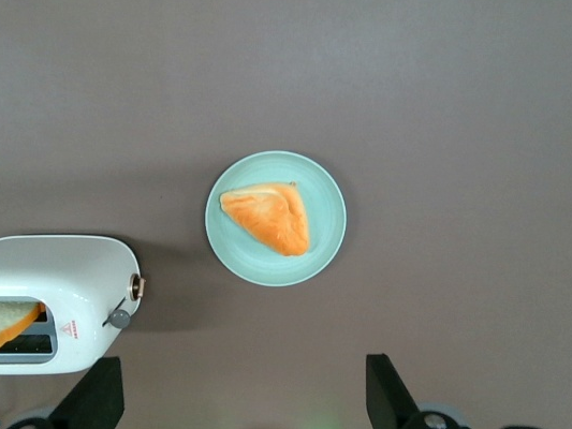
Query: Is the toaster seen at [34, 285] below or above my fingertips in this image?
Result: above
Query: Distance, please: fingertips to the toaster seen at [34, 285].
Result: 410 mm
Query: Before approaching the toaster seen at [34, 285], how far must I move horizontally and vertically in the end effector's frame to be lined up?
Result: 265 mm to the left and 73 mm down
